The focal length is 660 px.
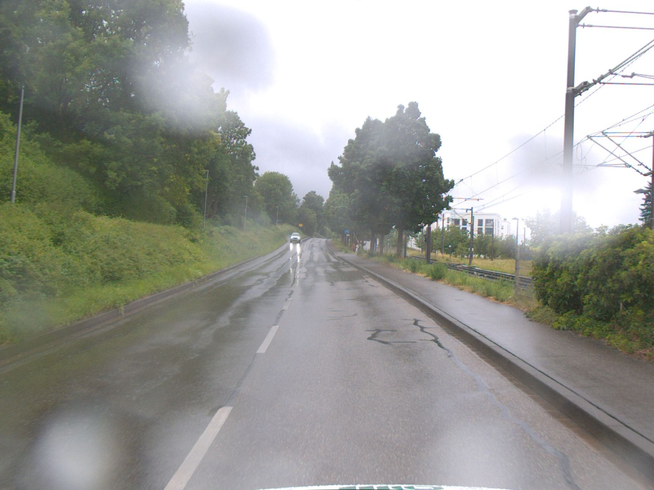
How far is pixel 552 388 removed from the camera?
6568mm

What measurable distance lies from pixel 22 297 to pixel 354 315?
21.3 ft

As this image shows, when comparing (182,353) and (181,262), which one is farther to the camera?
(181,262)

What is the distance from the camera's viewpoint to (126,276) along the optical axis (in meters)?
17.3

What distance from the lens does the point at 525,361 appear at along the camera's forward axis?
7.83 meters

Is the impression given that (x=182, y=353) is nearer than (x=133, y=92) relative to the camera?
Yes

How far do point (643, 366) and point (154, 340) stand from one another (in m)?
6.91

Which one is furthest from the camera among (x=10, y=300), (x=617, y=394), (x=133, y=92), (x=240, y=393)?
(x=133, y=92)

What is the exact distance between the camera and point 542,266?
12984 millimetres

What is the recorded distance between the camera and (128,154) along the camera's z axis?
39.9 m

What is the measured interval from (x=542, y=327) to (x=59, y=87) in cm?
3488

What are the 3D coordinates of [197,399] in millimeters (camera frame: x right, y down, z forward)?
(-1294, 1469, 6661)

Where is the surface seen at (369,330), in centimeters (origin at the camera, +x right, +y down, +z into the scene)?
(74, 142, 1155)

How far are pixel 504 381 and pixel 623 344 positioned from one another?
7.67 ft

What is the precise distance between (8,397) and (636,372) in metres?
7.94

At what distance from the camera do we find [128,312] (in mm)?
14006

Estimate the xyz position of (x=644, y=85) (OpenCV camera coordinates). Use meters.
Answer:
(7.87, -3.77, 16.01)

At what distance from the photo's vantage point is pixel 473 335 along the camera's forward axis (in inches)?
411

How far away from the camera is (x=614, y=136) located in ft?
98.0

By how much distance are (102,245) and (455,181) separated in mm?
29441

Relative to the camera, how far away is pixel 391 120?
43619 millimetres

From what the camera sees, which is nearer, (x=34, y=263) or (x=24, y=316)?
(x=24, y=316)

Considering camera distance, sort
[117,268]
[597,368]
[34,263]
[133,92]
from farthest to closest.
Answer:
[133,92] > [117,268] > [34,263] > [597,368]
